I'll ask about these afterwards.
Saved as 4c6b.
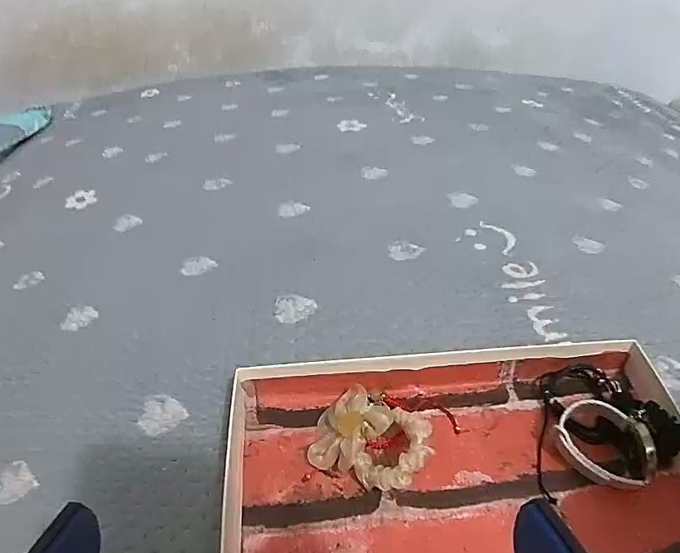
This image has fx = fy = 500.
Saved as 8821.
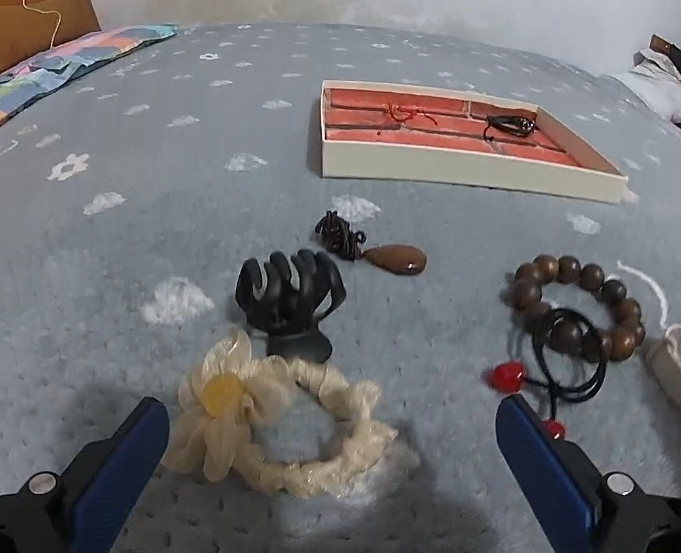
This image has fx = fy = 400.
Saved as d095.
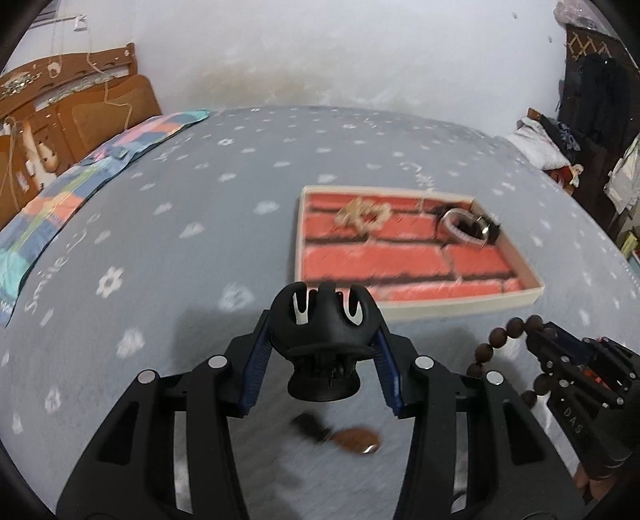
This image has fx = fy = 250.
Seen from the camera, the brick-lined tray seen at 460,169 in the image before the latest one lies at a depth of 33.5cm.
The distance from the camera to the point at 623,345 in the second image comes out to 18.1cm.
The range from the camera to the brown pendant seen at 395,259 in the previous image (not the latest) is 24.5cm.
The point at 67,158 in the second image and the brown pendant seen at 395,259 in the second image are 39.4cm apart.
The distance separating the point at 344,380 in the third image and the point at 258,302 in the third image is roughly 18.5cm.
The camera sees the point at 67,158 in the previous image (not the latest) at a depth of 37.0cm.
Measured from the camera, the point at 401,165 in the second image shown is 33.4cm away.
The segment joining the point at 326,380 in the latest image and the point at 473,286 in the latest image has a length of 27.7cm.
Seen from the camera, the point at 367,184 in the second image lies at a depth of 33.4cm.
